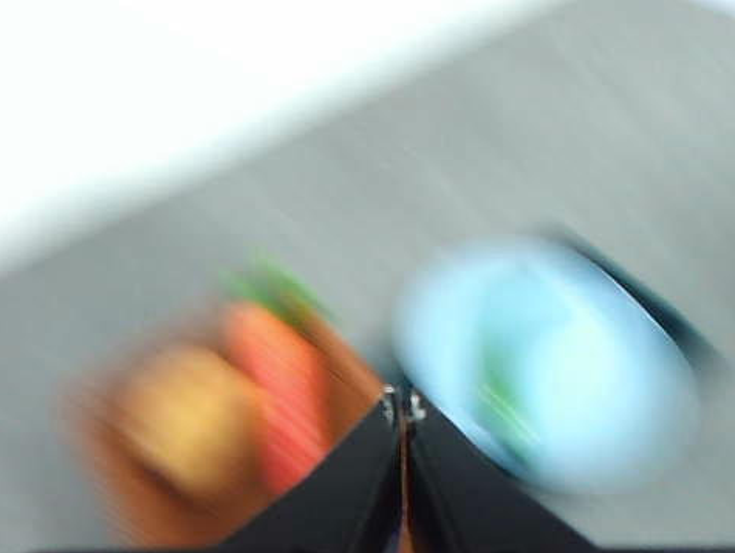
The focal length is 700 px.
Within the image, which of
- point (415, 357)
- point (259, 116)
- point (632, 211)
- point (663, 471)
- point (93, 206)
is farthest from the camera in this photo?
point (259, 116)

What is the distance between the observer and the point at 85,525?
52.6 cm

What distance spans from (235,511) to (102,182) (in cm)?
41.9

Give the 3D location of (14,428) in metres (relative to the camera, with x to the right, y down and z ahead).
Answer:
(-0.287, 0.124, 0.593)

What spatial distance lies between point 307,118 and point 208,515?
50.2cm

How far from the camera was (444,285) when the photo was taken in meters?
0.659

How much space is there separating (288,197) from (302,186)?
2.2 centimetres

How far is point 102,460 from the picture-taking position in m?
0.495

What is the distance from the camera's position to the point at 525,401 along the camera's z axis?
0.558 m

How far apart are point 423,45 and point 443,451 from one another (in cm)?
90.8

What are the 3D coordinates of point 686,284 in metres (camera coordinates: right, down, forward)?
(0.292, 0.007, 0.632)

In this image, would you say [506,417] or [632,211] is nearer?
[506,417]

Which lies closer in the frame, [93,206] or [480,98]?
[93,206]

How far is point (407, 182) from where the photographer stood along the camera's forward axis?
765mm

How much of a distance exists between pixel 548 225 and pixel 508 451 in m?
0.263

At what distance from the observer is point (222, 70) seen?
0.787 m

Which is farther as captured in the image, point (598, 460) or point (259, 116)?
point (259, 116)

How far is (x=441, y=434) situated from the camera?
11.1 cm

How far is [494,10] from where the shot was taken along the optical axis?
3.238 ft

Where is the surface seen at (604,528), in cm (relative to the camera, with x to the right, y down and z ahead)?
(16.5, 17.6, 48.5)

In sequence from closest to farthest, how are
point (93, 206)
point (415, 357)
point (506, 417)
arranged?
point (506, 417) < point (415, 357) < point (93, 206)

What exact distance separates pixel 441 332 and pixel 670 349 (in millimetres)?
193

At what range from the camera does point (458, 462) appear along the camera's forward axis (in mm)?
100
